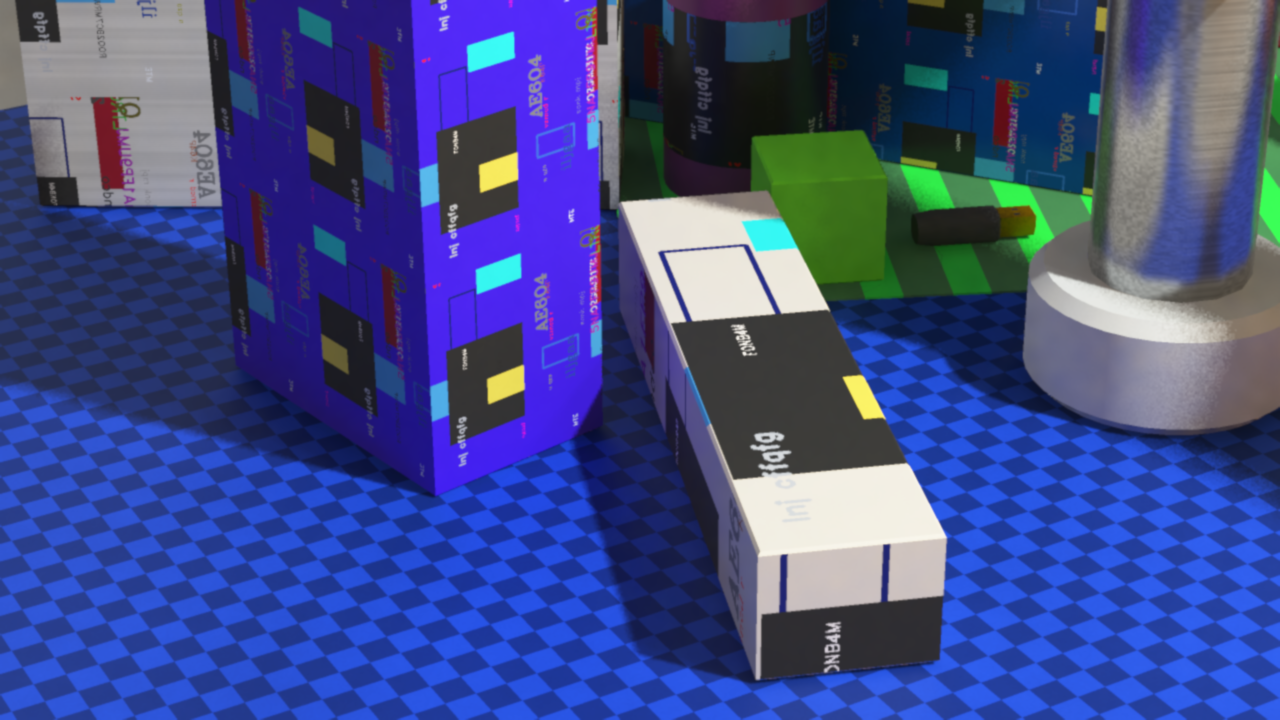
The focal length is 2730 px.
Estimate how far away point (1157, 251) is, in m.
0.747
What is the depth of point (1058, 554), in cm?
70.4
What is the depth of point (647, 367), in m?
0.780
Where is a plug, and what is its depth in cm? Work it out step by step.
Location: (971, 224)
Edge pixels: (911, 229), (1035, 220)
Size in the image = sqrt((1035 - 911)^2 + (229 - 220)^2) = 124 px
Physical size ≈ 4.0 cm
Distance from the camera = focal length * physical size / size in the image = 2730 * 4.0 / 124 = 88.1 cm
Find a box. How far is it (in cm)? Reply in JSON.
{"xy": [779, 441], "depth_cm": 68.2}
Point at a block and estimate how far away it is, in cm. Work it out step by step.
Location: (827, 200)
Edge pixels: (816, 133), (825, 283)
Size in the image = sqrt((825 - 816)^2 + (283 - 133)^2) = 150 px
Physical size ≈ 4.8 cm
Distance from the camera = focal length * physical size / size in the image = 2730 * 4.8 / 150 = 87.4 cm
